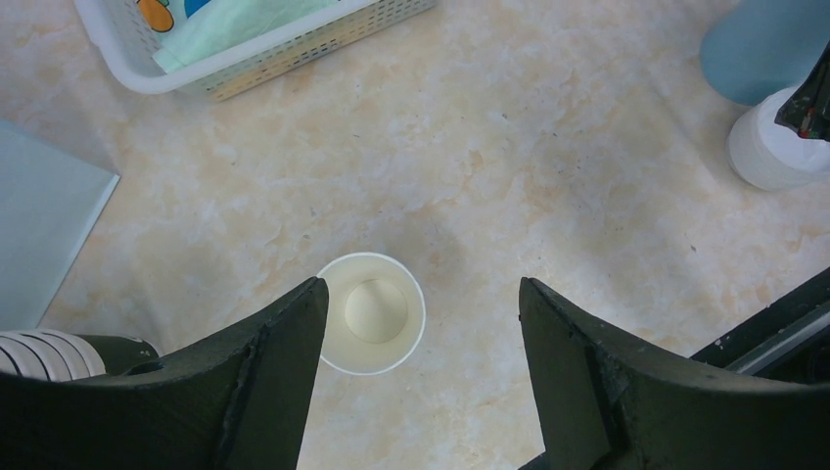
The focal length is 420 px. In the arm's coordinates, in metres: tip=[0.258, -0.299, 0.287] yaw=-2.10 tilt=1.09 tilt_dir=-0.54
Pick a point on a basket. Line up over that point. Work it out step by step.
Basket: pixel (148, 80)
Going straight down, the gripper lands at: (416, 310)
Error right in the picture ≈ -0.216 m
Error up in the picture ≈ 0.179 m
Picture right, in the arm's axes = (cos(yaw), sin(yaw)) = (cos(-2.10), sin(-2.10)) = (-0.505, -0.863)
Picture up, in the arm's axes = (-sin(yaw), cos(yaw)) = (0.863, -0.505)
Move = error right × picture right + error up × picture up = -0.216 × (-0.505, -0.863) + 0.179 × (0.863, -0.505) = (0.264, 0.096) m
Target = tip + move = (0.258, -0.299) + (0.264, 0.096) = (0.522, -0.203) m
Distance to move = √(0.264² + 0.096²) = 0.281 m
Lined up before moving (within 0.02 m)? 0.281 ≥ 0.02, so no
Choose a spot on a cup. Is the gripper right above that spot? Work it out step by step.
Cup: pixel (376, 322)
Going straight down, the gripper lands at: (416, 310)
Error right in the picture ≈ -0.037 m
Error up in the picture ≈ -0.008 m
Picture right, in the arm's axes = (cos(yaw), sin(yaw)) = (cos(-2.10), sin(-2.10)) = (-0.505, -0.863)
Picture up, in the arm's axes = (-sin(yaw), cos(yaw)) = (0.863, -0.505)
Move = error right × picture right + error up × picture up = -0.037 × (-0.505, -0.863) + (-0.008) × (0.863, -0.505) = (0.012, 0.036) m
Target = tip + move = (0.258, -0.299) + (0.012, 0.036) = (0.270, -0.263) m
Distance to move = √(0.012² + 0.036²) = 0.038 m
Lined up (within 0.02 m)? 0.038 ≥ 0.02, so no
